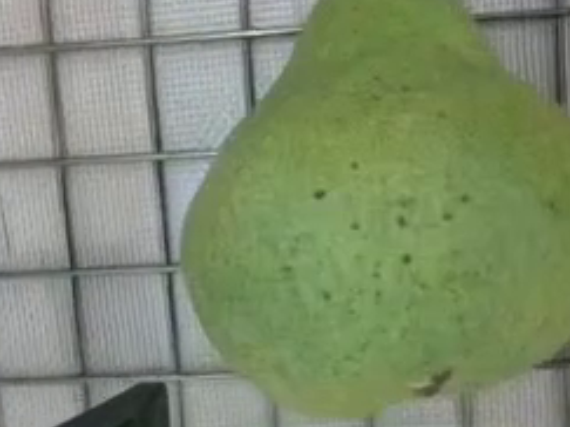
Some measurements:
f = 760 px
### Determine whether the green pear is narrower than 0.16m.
yes

